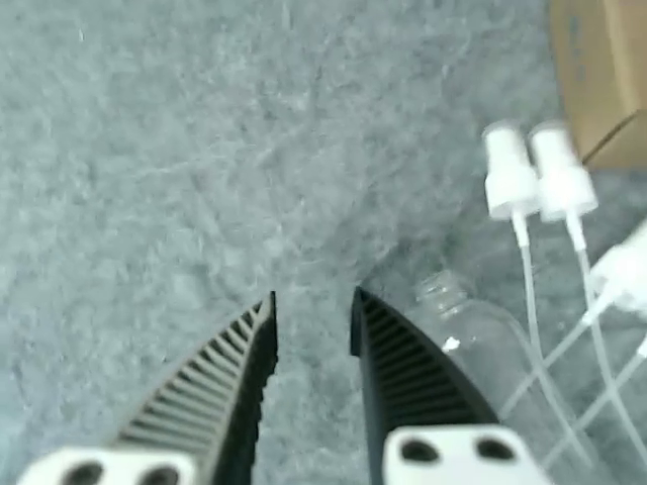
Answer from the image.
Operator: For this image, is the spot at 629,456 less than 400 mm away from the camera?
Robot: Yes.
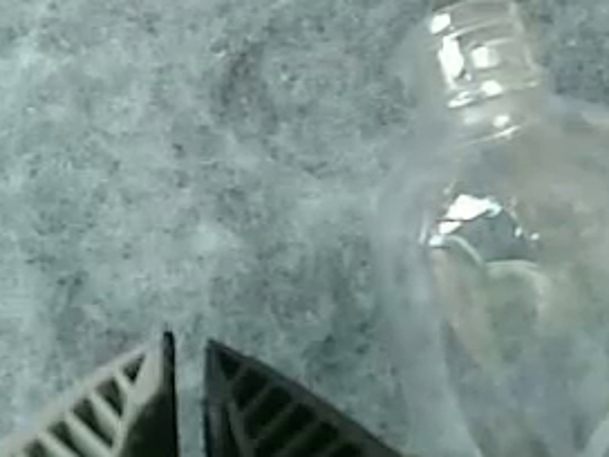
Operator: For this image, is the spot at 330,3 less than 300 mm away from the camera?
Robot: Yes.
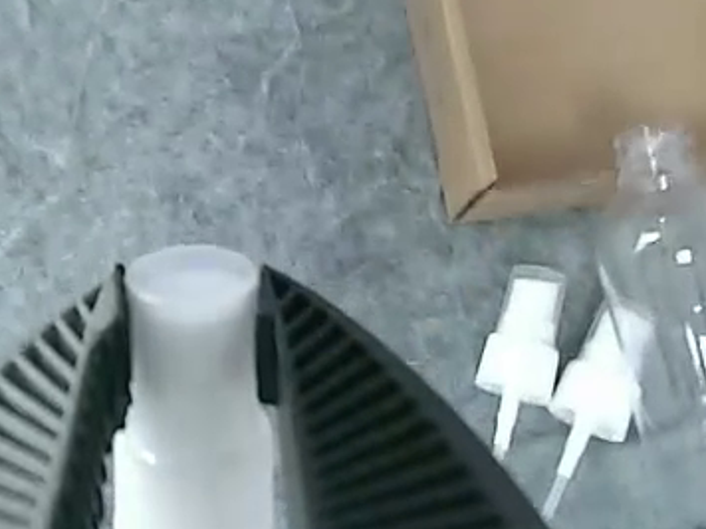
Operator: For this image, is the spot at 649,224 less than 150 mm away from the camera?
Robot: No.
